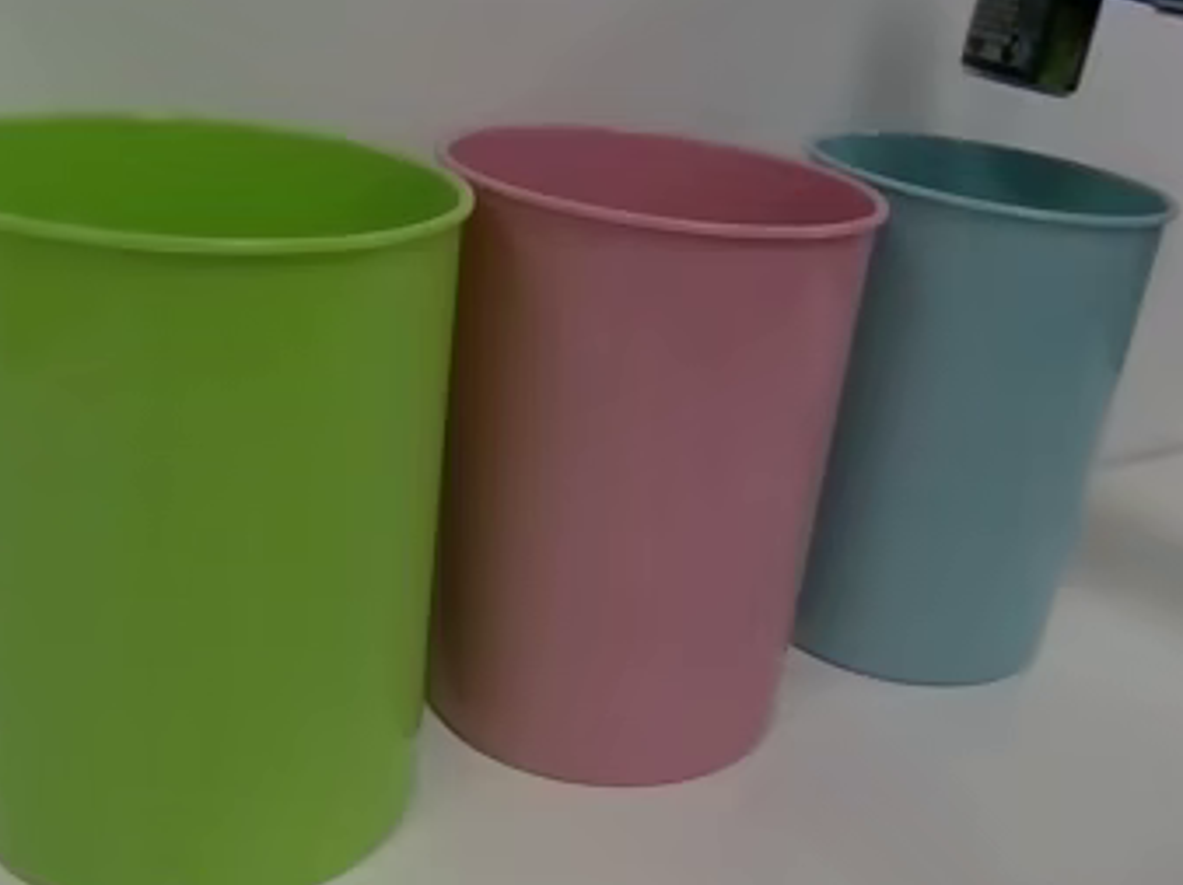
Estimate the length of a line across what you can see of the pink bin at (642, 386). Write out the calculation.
True size ≈ 26.2 cm
Edges: (646, 780), (668, 137)
Size in pixels = √((668 − 646)² + (780 − 137)²) = 643 px
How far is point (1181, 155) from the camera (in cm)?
82.8
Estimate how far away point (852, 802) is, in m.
0.528
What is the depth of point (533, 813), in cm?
49.7
